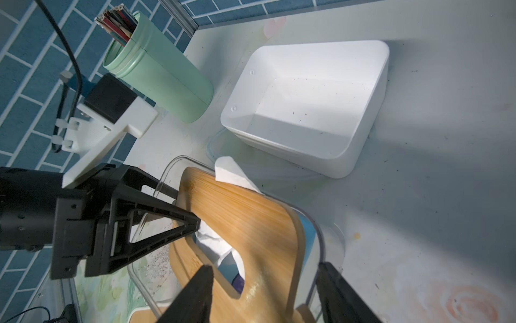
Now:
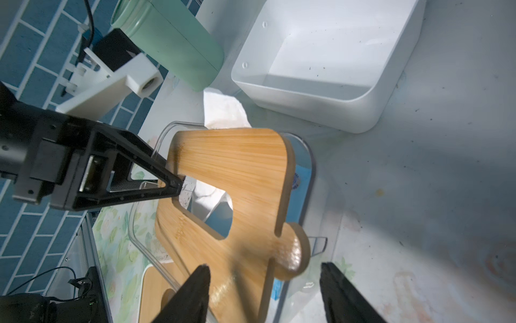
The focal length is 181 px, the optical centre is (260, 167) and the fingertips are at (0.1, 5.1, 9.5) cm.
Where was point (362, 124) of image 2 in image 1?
[340, 172]
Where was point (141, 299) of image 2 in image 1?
out of view
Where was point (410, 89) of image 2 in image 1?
[379, 141]
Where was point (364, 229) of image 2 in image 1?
[344, 271]
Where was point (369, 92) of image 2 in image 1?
[345, 150]
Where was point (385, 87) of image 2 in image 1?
[358, 142]
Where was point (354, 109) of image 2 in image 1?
[333, 163]
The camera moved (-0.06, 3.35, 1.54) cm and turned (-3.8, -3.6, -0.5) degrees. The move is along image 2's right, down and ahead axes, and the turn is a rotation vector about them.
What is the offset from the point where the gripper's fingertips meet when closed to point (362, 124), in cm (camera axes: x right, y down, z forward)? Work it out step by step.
In image 1: (340, 172)
Lens distortion: small, but non-square pixels can throw off triangulation
Estimated depth ≈ 18.0 cm
Right of the camera ≈ 10.1 cm
Down from the camera ≈ -4.0 cm
From the fingertips = (right, down, depth) - fingertips = (10.1, -4.0, 18.0) - (0.1, 5.1, 9.5) = (10.0, -9.1, 8.5) cm
Would the fingertips close on that exact spot? no
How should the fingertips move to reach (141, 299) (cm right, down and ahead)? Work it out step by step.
In image 1: out of view, so can't triangulate
Estimated depth ≈ 23.1 cm
Right of the camera ≈ -15.2 cm
Down from the camera ≈ 15.7 cm
From the fingertips = (right, down, depth) - fingertips = (-15.2, 15.7, 23.1) - (0.1, 5.1, 9.5) = (-15.3, 10.6, 13.6) cm
Would the fingertips close on that exact spot? no
